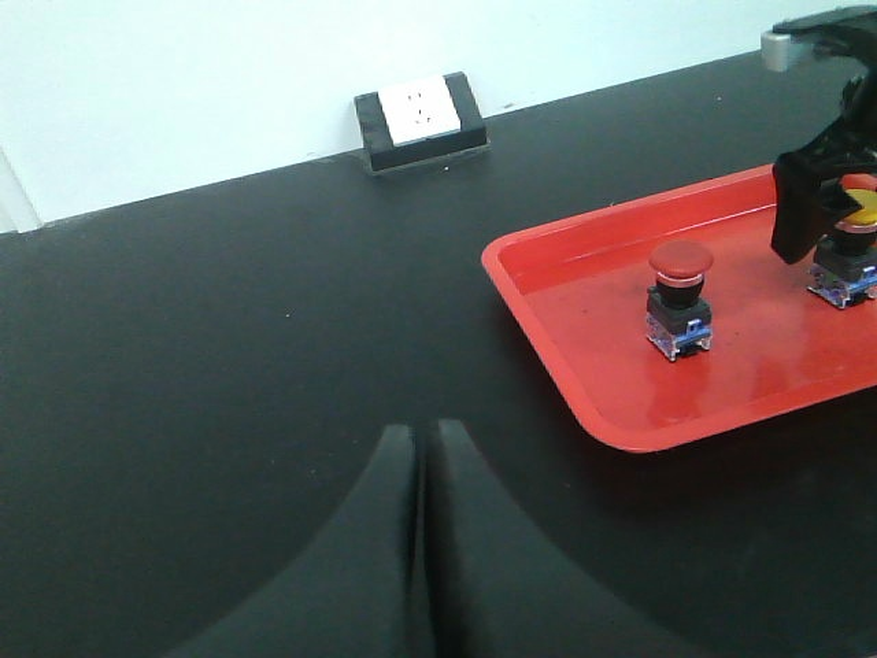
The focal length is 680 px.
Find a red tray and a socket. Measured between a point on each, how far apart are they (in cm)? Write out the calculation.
Red tray: at (573, 277), depth ≈ 56.6 cm
Socket: at (421, 119), depth ≈ 82.4 cm
Difference across the image ≈ 23.7 cm
Depth difference = 82.4 - 56.6 = 25.8 cm
Distance = √(difference across the image² + depth difference²) = √(23.7² + 25.8²) = 35.0 cm
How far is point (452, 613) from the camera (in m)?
0.084
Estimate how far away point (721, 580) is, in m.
0.339
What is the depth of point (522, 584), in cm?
7.1
